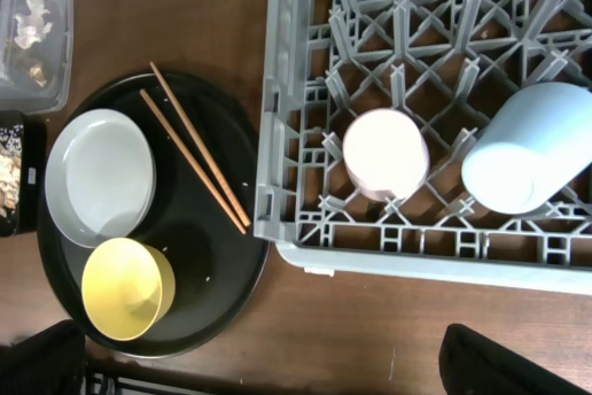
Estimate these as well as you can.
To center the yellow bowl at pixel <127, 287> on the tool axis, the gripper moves 18 centimetres to the left and 23 centimetres down.
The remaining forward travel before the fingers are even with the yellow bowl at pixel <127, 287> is 33 centimetres.
